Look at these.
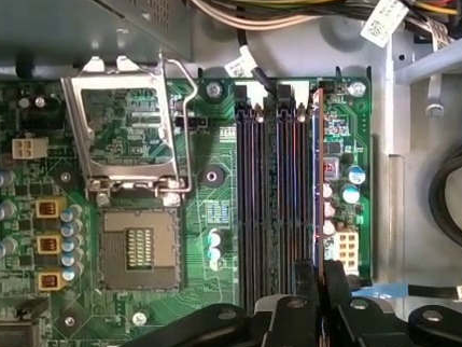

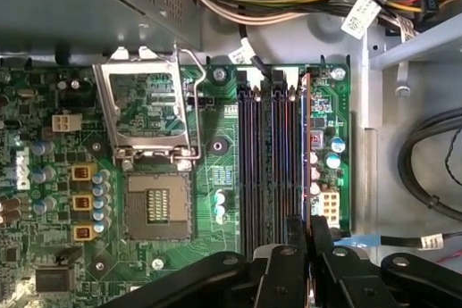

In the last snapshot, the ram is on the right.
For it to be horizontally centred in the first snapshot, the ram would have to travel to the left.
